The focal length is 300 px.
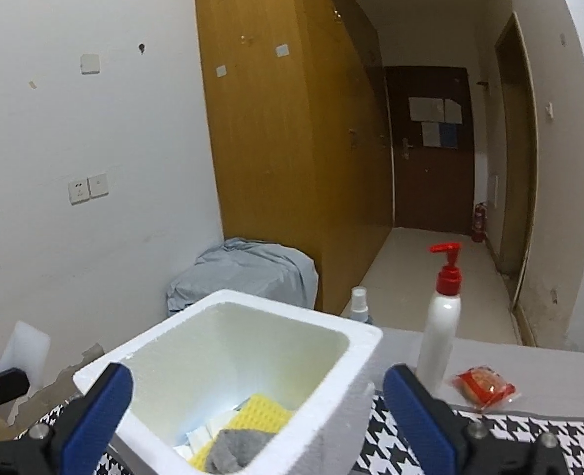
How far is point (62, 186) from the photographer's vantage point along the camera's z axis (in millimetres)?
852

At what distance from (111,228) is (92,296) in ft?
0.93

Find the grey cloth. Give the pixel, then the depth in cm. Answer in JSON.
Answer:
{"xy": [235, 452], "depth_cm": 19.0}

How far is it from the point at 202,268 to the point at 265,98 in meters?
0.89

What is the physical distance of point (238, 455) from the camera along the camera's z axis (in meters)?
0.19

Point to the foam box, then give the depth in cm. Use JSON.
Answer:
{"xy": [296, 461], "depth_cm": 11.3}

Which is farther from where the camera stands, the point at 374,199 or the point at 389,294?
the point at 374,199

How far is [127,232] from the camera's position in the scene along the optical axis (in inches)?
44.43

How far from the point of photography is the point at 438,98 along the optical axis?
3.04 metres

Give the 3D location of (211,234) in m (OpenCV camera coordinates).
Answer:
(-0.441, -0.022, 1.624)

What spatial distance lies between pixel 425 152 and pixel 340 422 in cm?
374.3

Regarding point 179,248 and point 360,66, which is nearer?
point 179,248

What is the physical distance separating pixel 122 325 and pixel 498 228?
3.06m

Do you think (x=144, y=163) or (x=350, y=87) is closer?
(x=144, y=163)

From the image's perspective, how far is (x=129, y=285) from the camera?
3.751 ft

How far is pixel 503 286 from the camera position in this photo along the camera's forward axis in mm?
2066

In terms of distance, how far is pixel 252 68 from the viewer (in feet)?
4.34

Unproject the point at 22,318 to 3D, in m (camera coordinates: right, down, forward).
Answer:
(-0.922, 0.246, 0.702)

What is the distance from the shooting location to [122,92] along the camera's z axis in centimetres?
103.3
